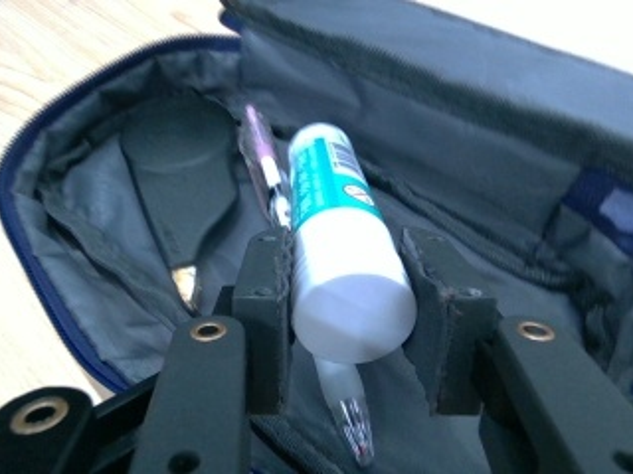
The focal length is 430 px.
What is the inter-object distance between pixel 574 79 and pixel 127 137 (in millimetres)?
175

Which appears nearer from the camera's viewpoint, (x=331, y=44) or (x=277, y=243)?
(x=277, y=243)

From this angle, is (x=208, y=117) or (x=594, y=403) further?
(x=208, y=117)

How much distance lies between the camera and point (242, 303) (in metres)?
0.073

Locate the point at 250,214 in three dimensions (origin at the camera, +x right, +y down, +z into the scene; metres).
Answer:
(-0.026, -0.009, 0.169)

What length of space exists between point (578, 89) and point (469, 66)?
0.124 ft

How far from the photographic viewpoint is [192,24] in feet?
0.896

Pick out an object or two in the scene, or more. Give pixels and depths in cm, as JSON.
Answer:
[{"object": "slim pen", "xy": [260, 158], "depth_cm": 17.2}, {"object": "grey-lined case", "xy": [131, 200], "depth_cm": 17.5}, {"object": "tube", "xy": [335, 216], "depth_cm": 9.8}]

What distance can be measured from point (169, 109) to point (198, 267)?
0.263 feet

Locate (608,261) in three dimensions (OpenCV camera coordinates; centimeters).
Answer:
(7.9, 0.7, 11.8)

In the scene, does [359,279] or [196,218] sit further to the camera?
[196,218]

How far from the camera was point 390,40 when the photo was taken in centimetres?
16.1

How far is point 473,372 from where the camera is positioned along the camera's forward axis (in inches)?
2.97

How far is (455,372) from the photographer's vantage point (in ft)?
0.250

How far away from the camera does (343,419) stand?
0.395ft

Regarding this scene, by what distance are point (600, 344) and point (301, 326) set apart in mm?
88

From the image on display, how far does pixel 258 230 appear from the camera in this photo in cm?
16.7

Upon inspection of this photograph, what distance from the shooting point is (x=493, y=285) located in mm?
139
